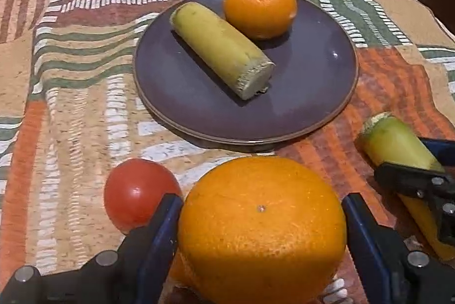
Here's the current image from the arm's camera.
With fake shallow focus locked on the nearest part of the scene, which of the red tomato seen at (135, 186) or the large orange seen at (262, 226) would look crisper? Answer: the large orange
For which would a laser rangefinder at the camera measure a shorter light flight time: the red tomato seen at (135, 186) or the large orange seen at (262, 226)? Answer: the large orange
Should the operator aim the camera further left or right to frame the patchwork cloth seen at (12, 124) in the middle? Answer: left
